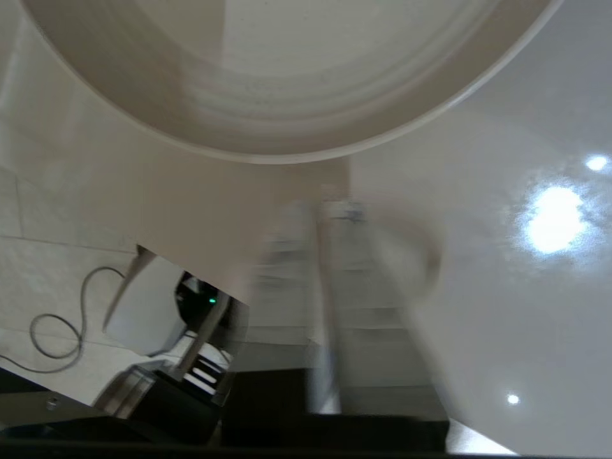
Quick one: depth of the surface at column 59, row 308? I need it in m. Use a full sentence. -> The distance from the camera to the surface at column 59, row 308 is 1.256 metres.
If I'm looking through this camera, how far away is the surface at column 39, row 375? I need it in m. Use a full sentence. -> The surface at column 39, row 375 appears at a camera distance of 1.362 metres.
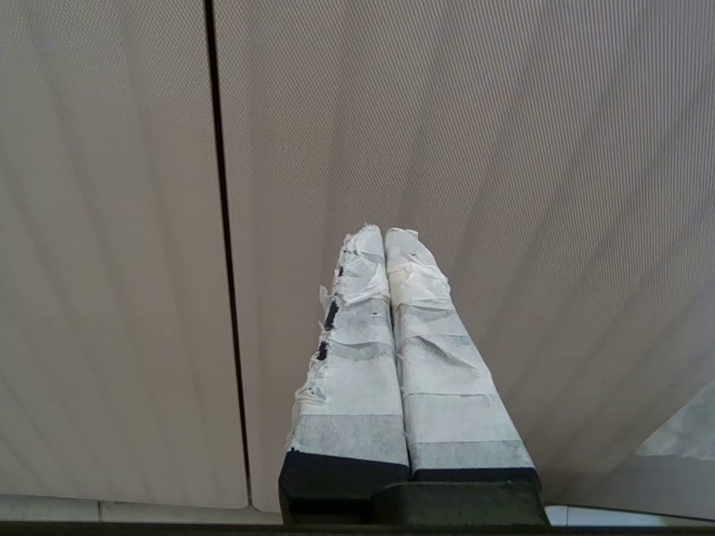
Quick one: depth of the surface at column 79, row 168? I need it in m. Use a full sentence. -> The distance from the camera to the surface at column 79, row 168 is 0.279 metres.
If I'm looking through this camera, how far away is the surface at column 64, row 400? I need it in m. Use a full sentence. -> The surface at column 64, row 400 appears at a camera distance of 0.444 metres.
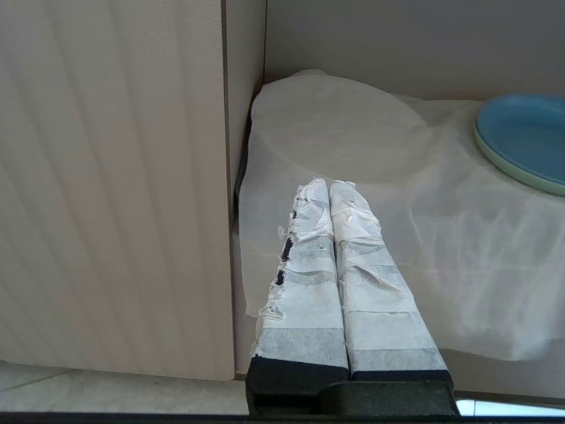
Quick one: depth of the surface at column 247, row 99? I need it in m. Use a full sentence. -> The distance from the camera to the surface at column 247, row 99 is 0.466 metres.
If I'm looking through this camera, how far away is the surface at column 206, row 123? I need it in m. Use a full sentence. -> The surface at column 206, row 123 appears at a camera distance of 0.321 metres.
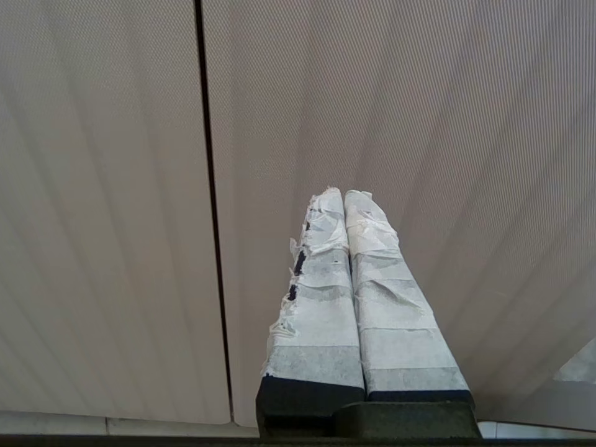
Quick one: depth of the surface at column 52, row 103? I need it in m. Use a full sentence. -> The distance from the camera to the surface at column 52, row 103 is 0.271 metres.
If I'm looking through this camera, how far away is the surface at column 137, row 244? I need it in m. Use a full sentence. -> The surface at column 137, row 244 appears at a camera distance of 0.354 metres.
